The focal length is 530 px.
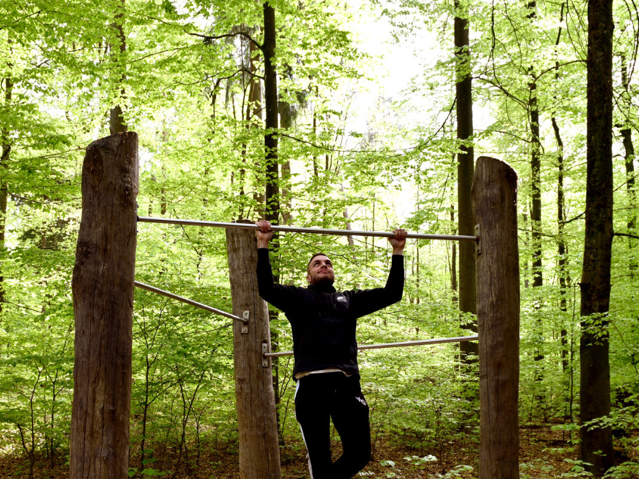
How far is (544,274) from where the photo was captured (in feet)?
58.6

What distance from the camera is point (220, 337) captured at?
264 inches

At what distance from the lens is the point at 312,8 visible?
26.8 ft

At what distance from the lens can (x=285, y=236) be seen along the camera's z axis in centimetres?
698

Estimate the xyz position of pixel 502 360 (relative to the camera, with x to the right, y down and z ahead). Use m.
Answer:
(0.94, 0.62, 2.74)

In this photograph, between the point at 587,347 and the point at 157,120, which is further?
the point at 157,120

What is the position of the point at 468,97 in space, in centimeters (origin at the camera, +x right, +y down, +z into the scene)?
(246, -235, 878)

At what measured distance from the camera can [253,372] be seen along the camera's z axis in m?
3.78

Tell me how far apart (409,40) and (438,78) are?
98cm

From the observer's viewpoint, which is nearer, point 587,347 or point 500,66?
point 587,347

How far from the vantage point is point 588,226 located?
5.84m

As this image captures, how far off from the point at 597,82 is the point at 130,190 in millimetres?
5259

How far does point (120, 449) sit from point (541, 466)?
16.3ft

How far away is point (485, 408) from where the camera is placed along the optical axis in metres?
2.73

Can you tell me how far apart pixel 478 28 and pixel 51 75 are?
6.97 metres

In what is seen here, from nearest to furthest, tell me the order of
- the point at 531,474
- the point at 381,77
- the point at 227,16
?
the point at 531,474 → the point at 227,16 → the point at 381,77

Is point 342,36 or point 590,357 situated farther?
point 342,36

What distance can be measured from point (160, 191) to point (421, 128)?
6.36 meters

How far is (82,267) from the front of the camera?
7.66 feet

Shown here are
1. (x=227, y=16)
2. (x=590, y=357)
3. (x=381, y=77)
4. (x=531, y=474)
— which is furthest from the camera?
(x=381, y=77)

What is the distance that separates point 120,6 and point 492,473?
760cm

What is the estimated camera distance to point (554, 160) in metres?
11.6

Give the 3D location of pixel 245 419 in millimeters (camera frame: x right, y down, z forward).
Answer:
(-532, 1287, 3750)
